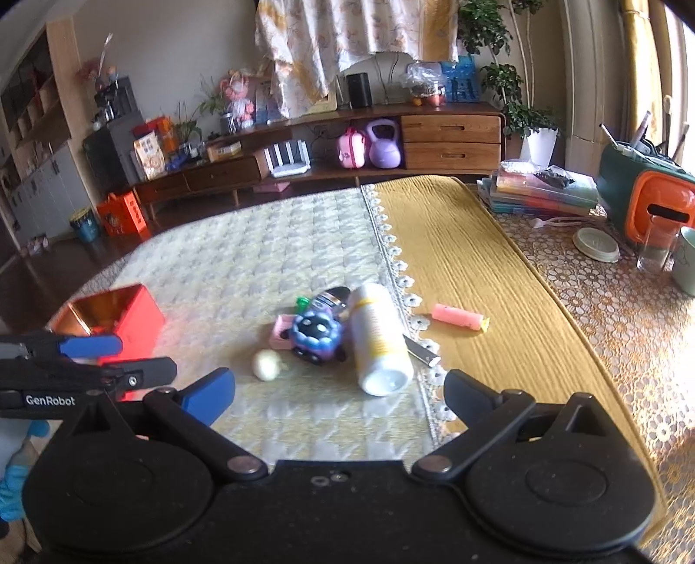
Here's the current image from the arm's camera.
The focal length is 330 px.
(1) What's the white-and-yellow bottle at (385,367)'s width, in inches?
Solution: 1.7 inches.
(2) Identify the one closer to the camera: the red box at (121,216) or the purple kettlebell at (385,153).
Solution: The purple kettlebell.
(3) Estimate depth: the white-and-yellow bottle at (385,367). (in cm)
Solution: 24.4 centimetres.
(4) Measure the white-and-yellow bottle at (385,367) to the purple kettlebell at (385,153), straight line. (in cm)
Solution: 153.3 centimetres.
